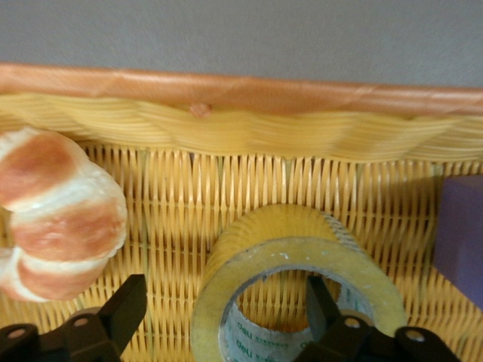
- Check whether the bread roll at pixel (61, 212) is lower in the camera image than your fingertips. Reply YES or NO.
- NO.
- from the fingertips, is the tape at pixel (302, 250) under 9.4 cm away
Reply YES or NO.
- YES.
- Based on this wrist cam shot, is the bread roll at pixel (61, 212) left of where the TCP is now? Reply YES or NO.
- YES.
